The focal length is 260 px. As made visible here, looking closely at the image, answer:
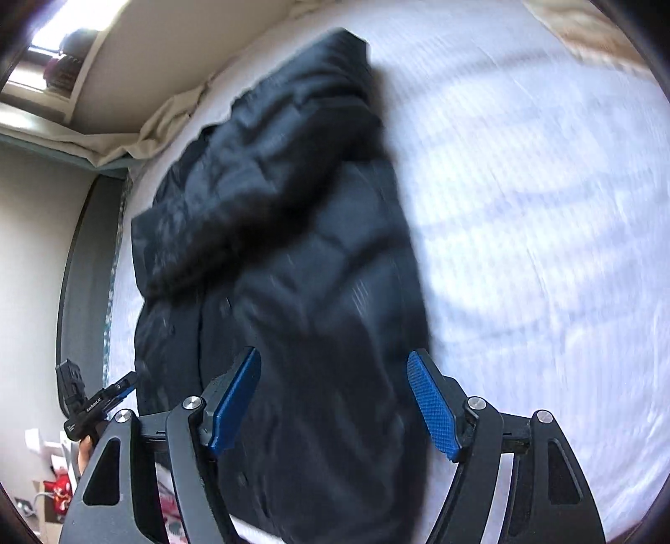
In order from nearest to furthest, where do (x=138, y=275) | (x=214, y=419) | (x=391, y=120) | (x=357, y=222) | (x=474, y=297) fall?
(x=214, y=419) < (x=474, y=297) < (x=357, y=222) < (x=391, y=120) < (x=138, y=275)

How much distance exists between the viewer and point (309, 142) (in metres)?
0.16

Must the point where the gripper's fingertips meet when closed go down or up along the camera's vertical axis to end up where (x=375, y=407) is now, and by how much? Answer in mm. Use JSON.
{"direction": "down", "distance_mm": 28}

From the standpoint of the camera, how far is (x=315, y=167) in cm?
16.1

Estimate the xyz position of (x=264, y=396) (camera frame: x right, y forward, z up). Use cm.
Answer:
(-4.8, 16.8, -7.9)

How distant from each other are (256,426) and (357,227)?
0.525 feet

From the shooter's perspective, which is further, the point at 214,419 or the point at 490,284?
the point at 490,284

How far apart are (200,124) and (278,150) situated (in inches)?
20.89

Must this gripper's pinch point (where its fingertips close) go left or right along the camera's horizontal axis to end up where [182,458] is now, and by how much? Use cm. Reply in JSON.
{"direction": "left", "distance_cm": 3.9}

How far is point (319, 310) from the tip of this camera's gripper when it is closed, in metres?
0.03

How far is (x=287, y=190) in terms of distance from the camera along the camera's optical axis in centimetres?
16.2

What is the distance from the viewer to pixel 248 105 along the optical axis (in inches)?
7.57

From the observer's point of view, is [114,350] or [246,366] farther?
[114,350]

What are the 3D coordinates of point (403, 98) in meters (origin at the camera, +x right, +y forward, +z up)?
(0.062, 0.172, 0.161)

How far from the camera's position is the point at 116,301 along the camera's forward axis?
2.139 ft

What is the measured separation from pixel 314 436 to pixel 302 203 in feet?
0.50

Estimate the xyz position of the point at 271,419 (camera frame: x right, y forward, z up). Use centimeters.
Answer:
(-4.1, 16.1, -9.3)

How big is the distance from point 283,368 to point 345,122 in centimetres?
17.3

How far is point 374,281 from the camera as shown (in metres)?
0.14

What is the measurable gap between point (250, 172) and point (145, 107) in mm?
952

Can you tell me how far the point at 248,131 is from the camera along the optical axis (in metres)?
0.18

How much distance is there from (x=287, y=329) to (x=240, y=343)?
5.2 cm

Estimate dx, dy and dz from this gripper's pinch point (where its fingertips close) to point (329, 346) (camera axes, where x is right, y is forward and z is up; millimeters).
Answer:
(-2, 16, 2)

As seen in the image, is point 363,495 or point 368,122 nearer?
point 363,495

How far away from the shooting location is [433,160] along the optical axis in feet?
0.48

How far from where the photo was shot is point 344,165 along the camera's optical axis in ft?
0.53

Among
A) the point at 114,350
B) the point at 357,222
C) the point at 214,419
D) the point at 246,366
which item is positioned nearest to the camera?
the point at 214,419
